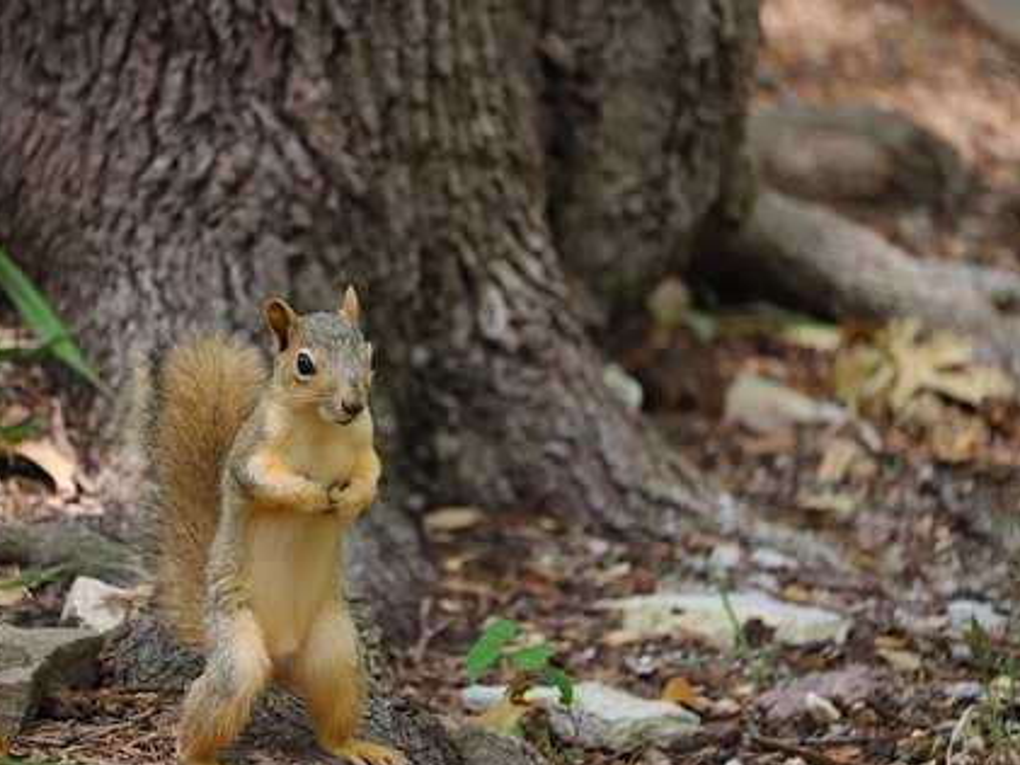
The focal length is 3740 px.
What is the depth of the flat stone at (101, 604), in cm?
625.4
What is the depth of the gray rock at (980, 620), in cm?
747.7
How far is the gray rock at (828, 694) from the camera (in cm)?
677.7
